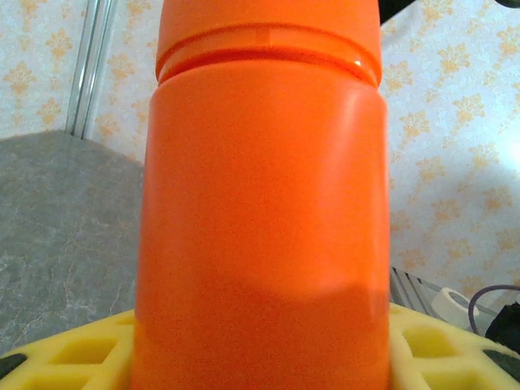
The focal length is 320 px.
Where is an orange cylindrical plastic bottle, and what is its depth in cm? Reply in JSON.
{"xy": [262, 280], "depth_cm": 4.8}
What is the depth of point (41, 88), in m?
0.562
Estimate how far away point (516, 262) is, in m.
0.653
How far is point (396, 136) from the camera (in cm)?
60.5
